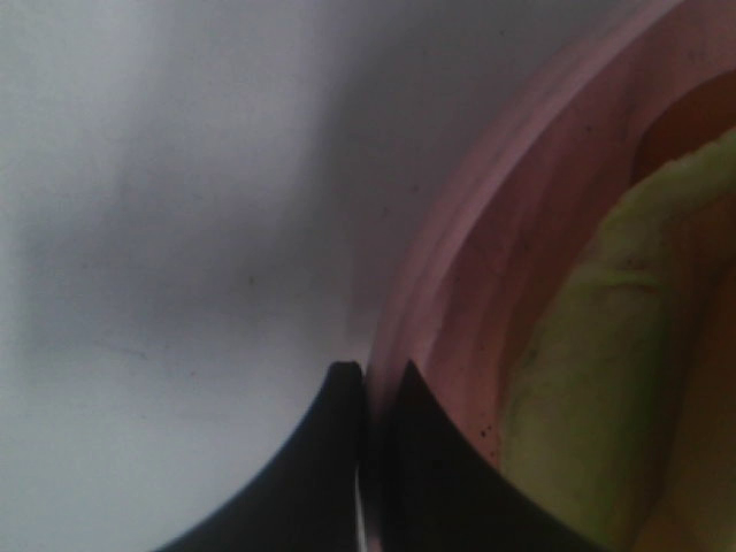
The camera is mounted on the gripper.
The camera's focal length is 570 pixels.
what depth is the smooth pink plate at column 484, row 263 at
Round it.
~12 centimetres.

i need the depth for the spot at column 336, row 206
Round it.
~13 centimetres.

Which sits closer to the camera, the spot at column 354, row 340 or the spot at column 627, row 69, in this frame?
The spot at column 627, row 69.

